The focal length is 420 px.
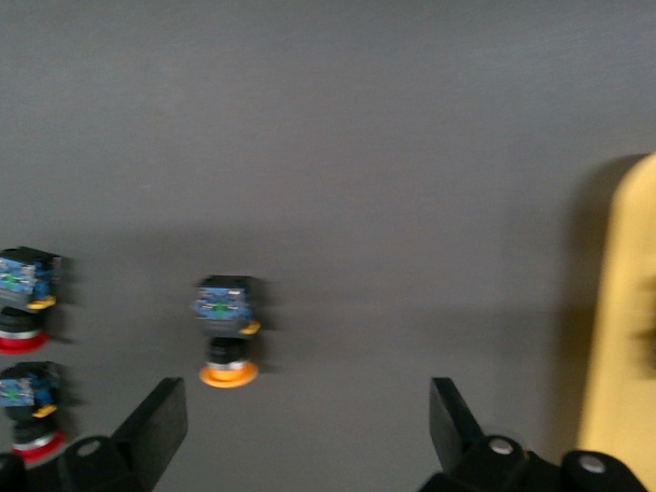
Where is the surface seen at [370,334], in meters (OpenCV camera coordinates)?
(0.032, 0.068, 0.323)

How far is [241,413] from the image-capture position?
35.3 centimetres

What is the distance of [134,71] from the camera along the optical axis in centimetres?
29.0

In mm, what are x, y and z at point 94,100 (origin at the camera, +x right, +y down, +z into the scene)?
(-169, -105, 298)

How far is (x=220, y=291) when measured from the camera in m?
0.299

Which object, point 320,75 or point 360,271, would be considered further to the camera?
point 360,271

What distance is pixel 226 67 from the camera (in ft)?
0.930

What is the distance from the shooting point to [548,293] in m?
0.299

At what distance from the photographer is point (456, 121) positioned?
10.91 inches

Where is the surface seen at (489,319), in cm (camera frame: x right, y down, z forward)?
(12.0, 5.4, 30.9)

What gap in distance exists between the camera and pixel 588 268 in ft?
0.955

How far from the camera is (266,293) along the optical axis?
323mm

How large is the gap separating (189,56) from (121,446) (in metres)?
0.256

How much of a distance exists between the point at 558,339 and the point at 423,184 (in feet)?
0.504

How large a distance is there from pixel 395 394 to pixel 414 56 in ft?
0.823

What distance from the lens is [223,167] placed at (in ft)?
0.989

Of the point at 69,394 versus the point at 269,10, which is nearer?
the point at 269,10

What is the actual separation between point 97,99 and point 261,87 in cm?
12.1

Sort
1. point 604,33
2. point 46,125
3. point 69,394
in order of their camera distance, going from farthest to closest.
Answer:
point 69,394, point 46,125, point 604,33

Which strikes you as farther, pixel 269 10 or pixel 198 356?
pixel 198 356

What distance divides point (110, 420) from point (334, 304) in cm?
23.4

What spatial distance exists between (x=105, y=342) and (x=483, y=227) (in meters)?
0.317

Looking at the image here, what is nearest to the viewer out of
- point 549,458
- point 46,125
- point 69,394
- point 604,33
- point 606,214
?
point 604,33
